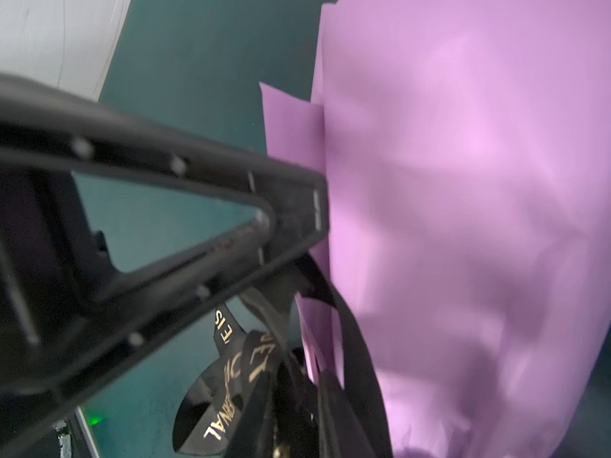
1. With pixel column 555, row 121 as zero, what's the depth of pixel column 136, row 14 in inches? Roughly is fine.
14in, approximately.
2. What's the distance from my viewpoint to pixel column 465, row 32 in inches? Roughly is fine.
4in.
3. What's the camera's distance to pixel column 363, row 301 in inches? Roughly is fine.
I'd estimate 5in.
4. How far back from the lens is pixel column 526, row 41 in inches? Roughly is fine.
I'd estimate 3in.
